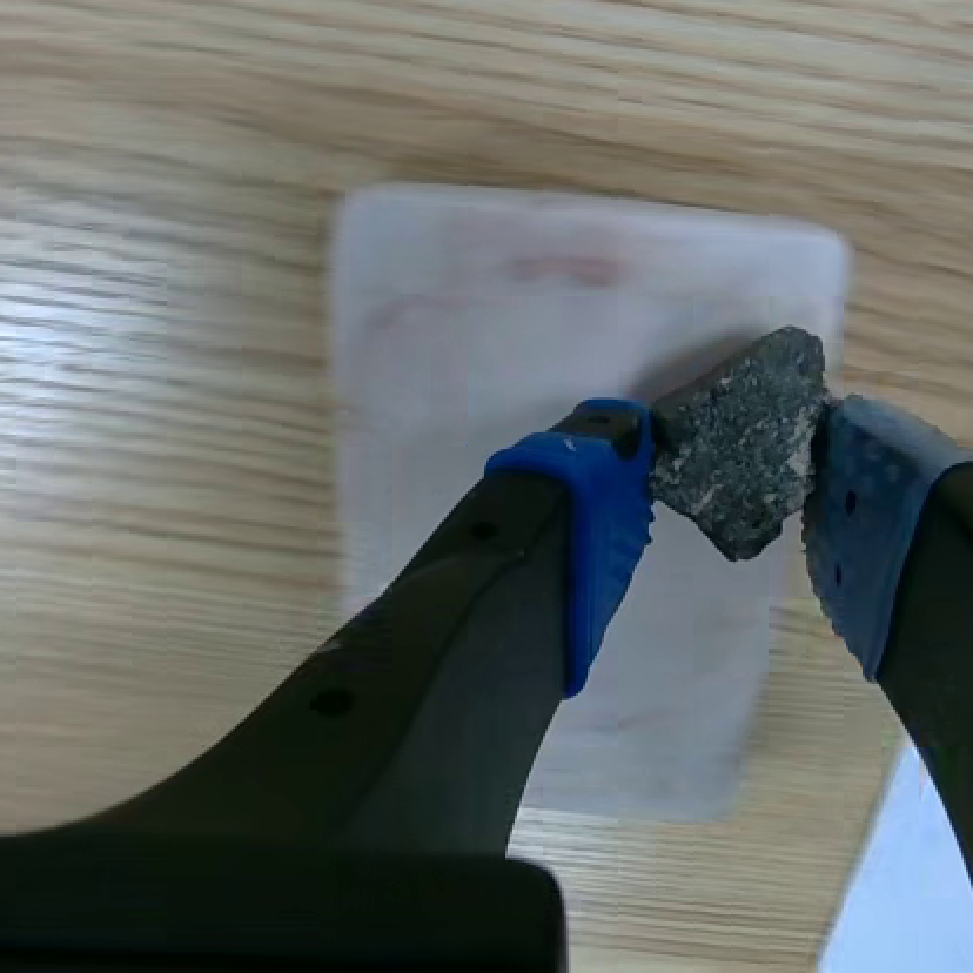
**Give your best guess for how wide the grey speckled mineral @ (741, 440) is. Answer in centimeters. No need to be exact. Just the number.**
2

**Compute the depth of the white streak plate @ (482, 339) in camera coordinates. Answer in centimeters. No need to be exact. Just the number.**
12

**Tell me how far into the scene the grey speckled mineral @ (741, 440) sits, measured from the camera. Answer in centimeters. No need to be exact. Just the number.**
13

